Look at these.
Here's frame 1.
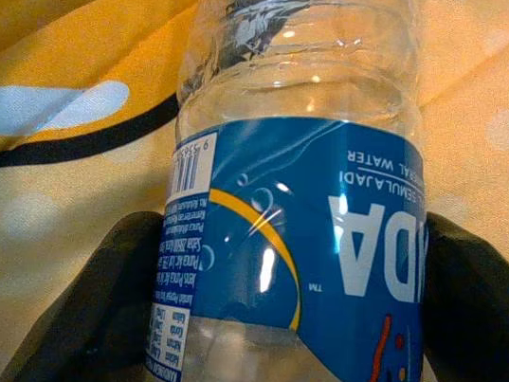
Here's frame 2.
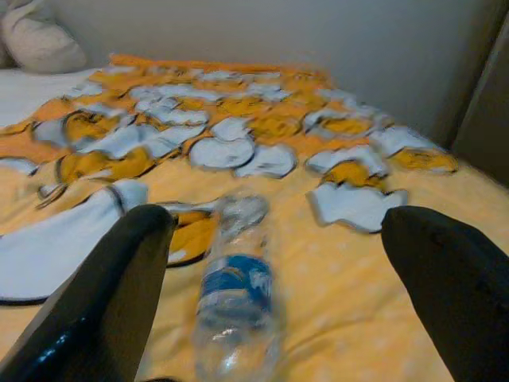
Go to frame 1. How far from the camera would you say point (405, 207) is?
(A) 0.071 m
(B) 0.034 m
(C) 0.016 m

(A) 0.071 m

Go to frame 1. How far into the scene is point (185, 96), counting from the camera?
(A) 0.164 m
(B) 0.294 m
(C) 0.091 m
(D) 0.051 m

(C) 0.091 m

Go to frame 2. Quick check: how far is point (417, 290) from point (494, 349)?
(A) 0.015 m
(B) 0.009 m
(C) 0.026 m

(C) 0.026 m

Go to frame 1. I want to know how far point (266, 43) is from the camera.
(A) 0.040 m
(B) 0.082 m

(B) 0.082 m

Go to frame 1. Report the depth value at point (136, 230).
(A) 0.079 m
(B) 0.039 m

(A) 0.079 m

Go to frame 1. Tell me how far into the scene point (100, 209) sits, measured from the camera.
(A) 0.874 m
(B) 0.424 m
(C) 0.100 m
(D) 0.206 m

(C) 0.100 m

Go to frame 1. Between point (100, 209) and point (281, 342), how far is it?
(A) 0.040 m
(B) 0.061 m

(B) 0.061 m

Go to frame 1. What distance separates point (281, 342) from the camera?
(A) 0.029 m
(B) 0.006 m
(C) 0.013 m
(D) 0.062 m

(D) 0.062 m

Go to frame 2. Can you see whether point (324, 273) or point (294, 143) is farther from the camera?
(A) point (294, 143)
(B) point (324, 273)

(A) point (294, 143)

